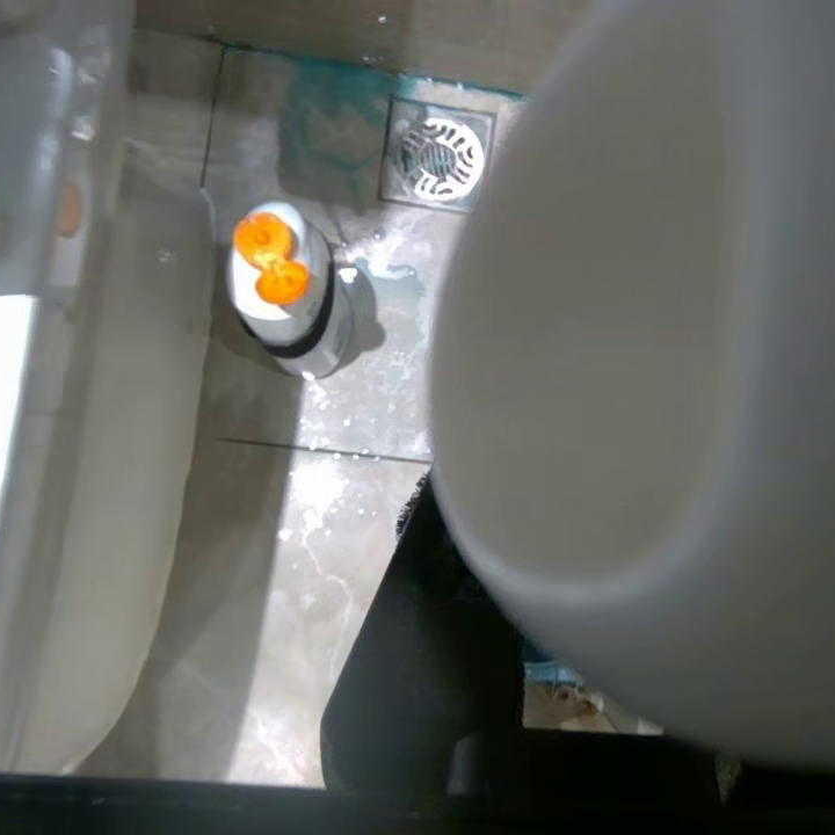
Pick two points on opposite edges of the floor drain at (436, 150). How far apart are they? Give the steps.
True size ≈ 10.4 cm
Edges: (428, 207), (443, 107)
Apparent size = √((443 - 428)² + (207 - 107)²) = 101 px
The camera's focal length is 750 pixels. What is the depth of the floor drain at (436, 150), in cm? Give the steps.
Depth = focal length × true size / apparent size = 750 × 10.4 / 101 = 77.2 cm
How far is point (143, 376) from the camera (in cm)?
57.5
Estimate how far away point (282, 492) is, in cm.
68.4
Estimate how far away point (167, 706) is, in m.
0.654
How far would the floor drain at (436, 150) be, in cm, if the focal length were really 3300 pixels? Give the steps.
Depth = focal length × true size / apparent size = 3300 × 10.4 / 101 = 339.8 cm
